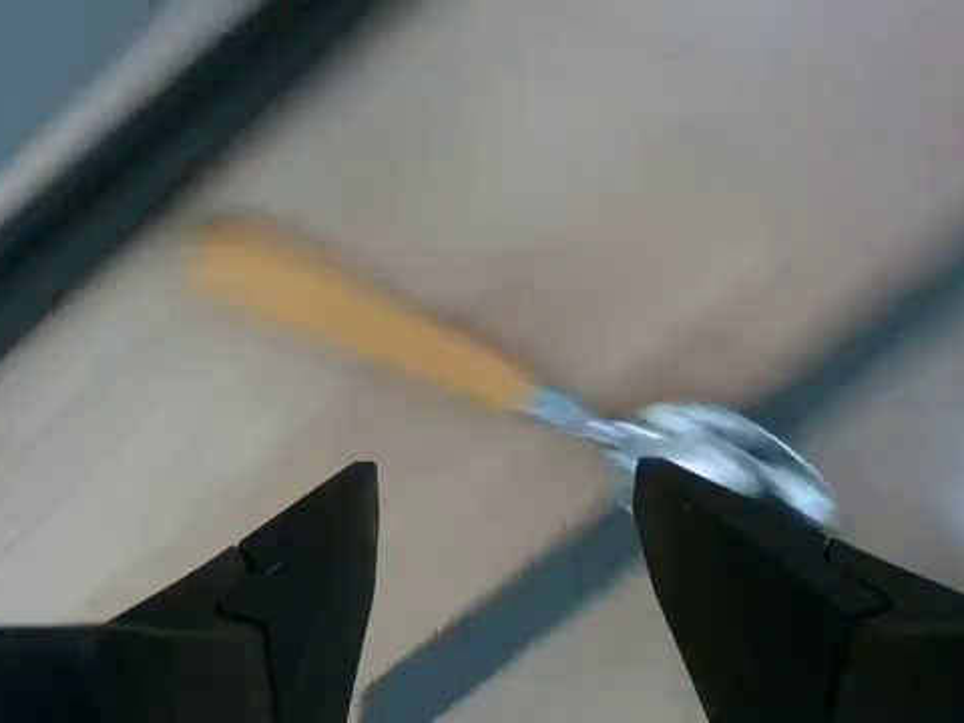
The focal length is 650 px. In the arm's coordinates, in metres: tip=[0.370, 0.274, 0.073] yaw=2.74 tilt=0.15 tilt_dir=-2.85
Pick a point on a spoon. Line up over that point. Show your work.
Spoon: at (499, 382)
Where the gripper would land: (452, 379)
Offset right in the image ≈ 0.013 m
Offset up in the image ≈ -0.002 m
Image right, in the arm's axes = (cos(yaw), sin(yaw)) = (cos(2.74), sin(2.74)) = (-0.920, 0.391)
Image up, in the arm's axes = (-sin(yaw), cos(yaw)) = (-0.391, -0.920)
Move = offset right × image right + offset up × image up = 0.013 × (-0.920, 0.391) + (-0.002) × (-0.391, -0.920) = (-0.011, 0.007) m
Target = tip + move = (0.370, 0.274) + (-0.011, 0.007) = (0.359, 0.281) m
Distance to move = √((-0.011)² + 0.007²) = 0.013 m
Lined up already (within 0.02 m)? 0.013 < 0.02, so yes
